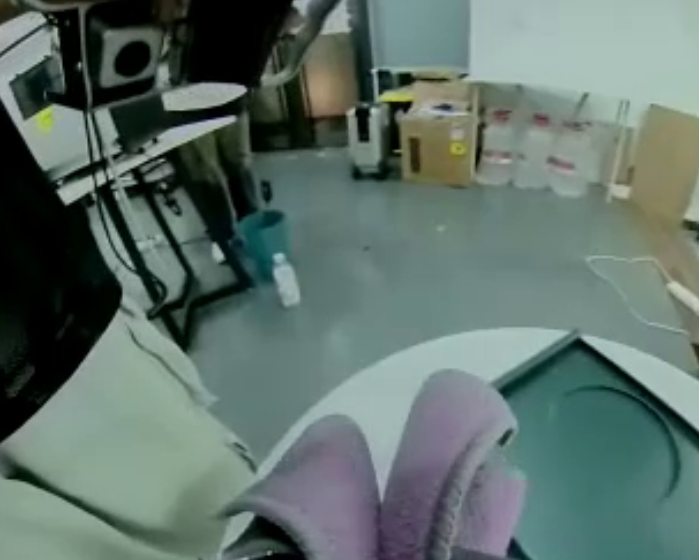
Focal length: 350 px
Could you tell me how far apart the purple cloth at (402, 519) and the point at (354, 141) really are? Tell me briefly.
Looks like 2.81 meters.
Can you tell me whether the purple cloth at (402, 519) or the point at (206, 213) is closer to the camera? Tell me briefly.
The purple cloth at (402, 519), by the look of it.
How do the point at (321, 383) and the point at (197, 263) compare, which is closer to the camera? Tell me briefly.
That's the point at (321, 383).
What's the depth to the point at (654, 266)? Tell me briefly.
Roughly 1.52 meters from the viewpoint.
